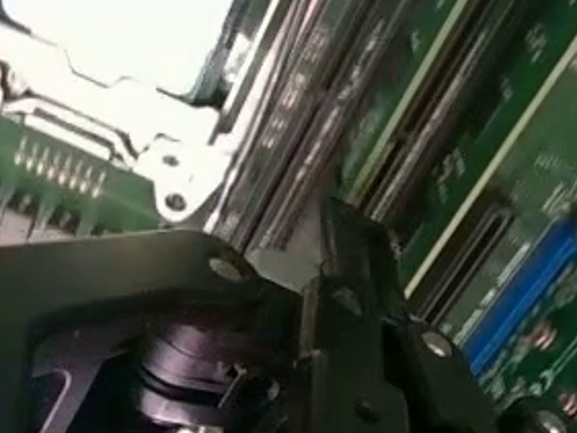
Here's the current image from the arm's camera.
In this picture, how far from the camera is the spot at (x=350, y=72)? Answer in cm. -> Somewhere near 18 cm.
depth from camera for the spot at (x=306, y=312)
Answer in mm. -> The camera is 125 mm from the spot at (x=306, y=312).
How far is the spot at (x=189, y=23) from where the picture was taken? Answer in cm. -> It's roughly 17 cm from the lens.
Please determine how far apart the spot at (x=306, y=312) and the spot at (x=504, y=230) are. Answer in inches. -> Straight line: 3 in.
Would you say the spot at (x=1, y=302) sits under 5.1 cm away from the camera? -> No.
